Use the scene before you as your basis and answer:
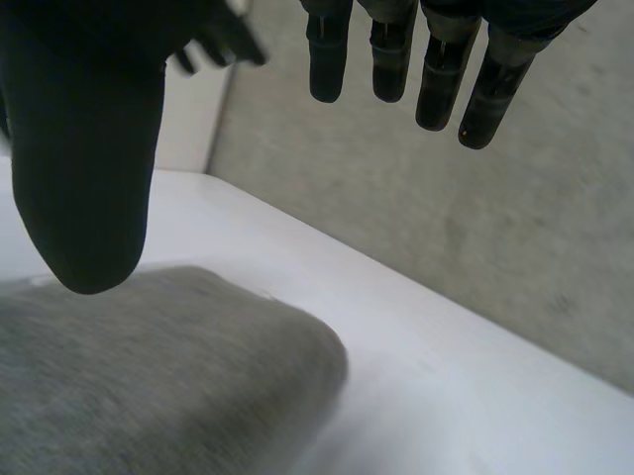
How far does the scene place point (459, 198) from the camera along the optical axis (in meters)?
0.63

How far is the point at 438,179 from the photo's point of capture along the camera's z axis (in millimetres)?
643

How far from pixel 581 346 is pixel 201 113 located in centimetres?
83.0

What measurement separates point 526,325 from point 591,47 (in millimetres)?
395

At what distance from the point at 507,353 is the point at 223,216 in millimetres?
492

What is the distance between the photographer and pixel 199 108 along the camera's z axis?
0.87 m

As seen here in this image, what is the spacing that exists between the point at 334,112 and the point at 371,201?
189 millimetres

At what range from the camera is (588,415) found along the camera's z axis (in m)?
0.44

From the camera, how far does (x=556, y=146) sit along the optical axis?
1.788ft

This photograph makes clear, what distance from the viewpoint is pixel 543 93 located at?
0.55 metres

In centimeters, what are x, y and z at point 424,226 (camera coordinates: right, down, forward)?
(18.8, -1.4, 66.1)

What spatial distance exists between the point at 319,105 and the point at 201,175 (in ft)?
1.08

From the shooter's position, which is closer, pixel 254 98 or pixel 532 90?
pixel 532 90

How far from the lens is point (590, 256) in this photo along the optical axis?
530 mm

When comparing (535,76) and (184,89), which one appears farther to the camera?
(184,89)

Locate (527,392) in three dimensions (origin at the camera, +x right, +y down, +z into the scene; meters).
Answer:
(0.246, 0.182, 0.445)

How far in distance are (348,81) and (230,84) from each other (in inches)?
12.56

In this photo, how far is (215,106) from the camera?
89.6 centimetres

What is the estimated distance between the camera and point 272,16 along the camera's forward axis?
820 mm

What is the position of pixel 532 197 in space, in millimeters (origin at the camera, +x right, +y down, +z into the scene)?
(320, -54, 566)

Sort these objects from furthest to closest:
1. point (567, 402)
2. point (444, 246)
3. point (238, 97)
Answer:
point (238, 97) > point (444, 246) > point (567, 402)

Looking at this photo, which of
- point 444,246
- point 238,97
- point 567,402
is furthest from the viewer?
point 238,97

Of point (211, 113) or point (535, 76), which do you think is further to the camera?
point (211, 113)
